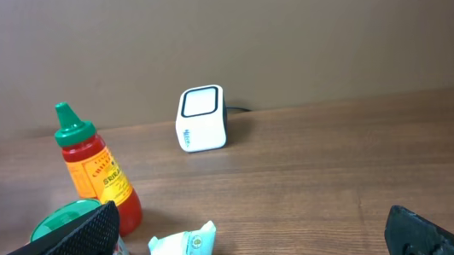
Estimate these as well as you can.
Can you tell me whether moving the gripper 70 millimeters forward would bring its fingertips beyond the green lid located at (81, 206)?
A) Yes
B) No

B) No

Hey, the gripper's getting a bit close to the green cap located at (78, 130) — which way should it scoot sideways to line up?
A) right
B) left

B) left

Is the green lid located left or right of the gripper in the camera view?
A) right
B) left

B) left

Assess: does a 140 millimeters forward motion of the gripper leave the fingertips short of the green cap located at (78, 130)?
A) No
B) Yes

B) Yes

